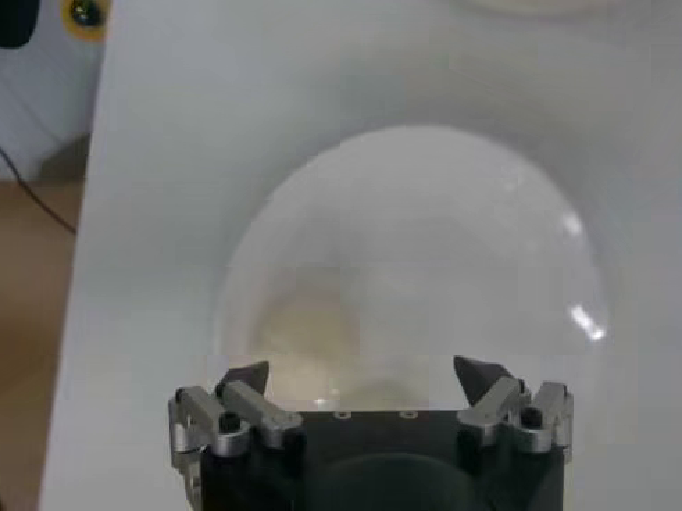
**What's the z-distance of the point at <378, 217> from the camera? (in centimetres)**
35.1 centimetres

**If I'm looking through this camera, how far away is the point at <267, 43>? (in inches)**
13.3 inches

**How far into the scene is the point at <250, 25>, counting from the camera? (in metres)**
0.335 metres

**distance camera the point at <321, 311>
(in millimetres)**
349 millimetres

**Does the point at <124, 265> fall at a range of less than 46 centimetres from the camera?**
Yes

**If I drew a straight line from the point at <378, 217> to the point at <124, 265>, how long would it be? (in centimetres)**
18.8 centimetres

